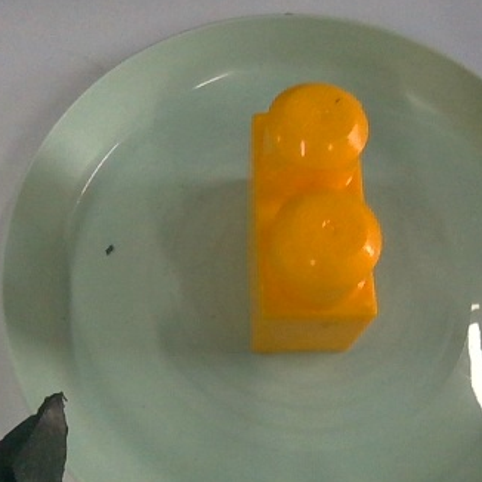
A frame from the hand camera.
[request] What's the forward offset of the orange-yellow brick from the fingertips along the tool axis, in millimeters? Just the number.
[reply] 56
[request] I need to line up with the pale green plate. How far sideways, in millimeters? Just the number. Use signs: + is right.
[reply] -48
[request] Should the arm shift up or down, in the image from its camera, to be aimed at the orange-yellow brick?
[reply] up
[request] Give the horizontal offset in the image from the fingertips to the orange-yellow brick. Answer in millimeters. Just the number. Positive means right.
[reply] +6
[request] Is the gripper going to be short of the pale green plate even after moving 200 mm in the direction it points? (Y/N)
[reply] N
